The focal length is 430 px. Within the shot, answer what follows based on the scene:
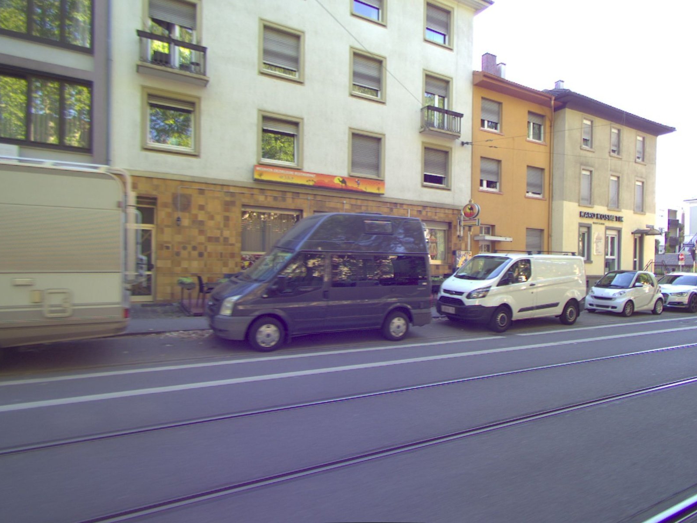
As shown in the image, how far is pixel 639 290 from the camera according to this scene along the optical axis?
14.5 metres

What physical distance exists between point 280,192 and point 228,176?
72.9 inches

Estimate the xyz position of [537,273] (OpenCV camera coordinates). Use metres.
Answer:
(5.25, 0.31, 11.59)

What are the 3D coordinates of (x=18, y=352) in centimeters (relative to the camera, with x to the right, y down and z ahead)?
(-548, 146, 752)

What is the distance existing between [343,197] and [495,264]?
6.84m

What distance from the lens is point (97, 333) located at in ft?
22.4

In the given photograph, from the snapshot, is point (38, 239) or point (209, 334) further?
point (209, 334)

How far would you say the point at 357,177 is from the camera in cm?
1693

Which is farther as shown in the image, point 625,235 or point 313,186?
point 625,235

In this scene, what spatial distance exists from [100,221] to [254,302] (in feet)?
8.92

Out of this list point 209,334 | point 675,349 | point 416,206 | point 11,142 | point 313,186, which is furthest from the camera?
point 416,206

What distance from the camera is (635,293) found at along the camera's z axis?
14438mm

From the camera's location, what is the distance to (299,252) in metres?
8.43

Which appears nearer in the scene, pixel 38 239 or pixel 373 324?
pixel 38 239

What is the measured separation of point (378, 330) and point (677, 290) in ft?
43.2

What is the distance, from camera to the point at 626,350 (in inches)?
300

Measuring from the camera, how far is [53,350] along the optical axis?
25.7 ft

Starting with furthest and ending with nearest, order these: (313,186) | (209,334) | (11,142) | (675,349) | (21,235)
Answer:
(313,186)
(11,142)
(209,334)
(675,349)
(21,235)

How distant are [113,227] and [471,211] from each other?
15141mm

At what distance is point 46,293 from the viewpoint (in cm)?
651

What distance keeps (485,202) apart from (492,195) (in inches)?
22.6

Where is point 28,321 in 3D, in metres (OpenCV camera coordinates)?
(-4.56, 0.83, 6.46)

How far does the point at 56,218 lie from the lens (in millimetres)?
6536
